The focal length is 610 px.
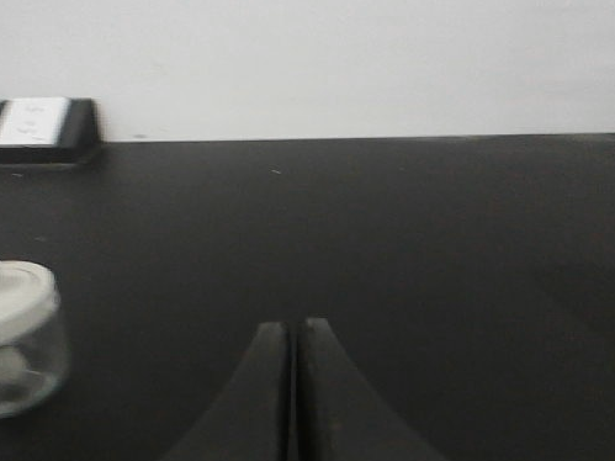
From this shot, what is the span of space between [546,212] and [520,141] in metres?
0.215

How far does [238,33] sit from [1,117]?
36.0cm

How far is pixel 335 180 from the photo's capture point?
2.434 ft

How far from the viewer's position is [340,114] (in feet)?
2.840

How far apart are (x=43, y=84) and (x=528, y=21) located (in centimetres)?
67.9

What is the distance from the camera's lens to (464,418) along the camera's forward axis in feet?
1.289

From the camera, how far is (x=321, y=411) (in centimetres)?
8.5

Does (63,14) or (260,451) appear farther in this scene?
(63,14)

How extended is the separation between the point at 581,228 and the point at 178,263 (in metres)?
0.397

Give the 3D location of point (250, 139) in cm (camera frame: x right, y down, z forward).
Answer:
(-8.4, -13.4, 88.9)

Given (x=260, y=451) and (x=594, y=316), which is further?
(x=594, y=316)

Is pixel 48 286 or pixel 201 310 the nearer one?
pixel 48 286

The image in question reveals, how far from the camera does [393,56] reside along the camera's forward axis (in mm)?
823

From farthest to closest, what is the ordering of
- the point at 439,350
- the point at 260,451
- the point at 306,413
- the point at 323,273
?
the point at 323,273
the point at 439,350
the point at 306,413
the point at 260,451

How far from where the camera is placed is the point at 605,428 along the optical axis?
0.383 meters

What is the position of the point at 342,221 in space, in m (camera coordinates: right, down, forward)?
(0.036, -0.010, 0.647)

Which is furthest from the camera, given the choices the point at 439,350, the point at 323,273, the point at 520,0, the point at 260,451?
the point at 520,0

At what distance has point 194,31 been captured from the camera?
2.704ft

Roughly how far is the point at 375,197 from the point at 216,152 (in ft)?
0.874

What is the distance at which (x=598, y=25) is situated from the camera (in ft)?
2.592

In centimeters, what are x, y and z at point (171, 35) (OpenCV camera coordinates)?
(-18.7, -27.0, 82.9)

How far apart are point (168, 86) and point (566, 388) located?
2.173 feet

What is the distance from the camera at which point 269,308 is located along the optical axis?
508 millimetres
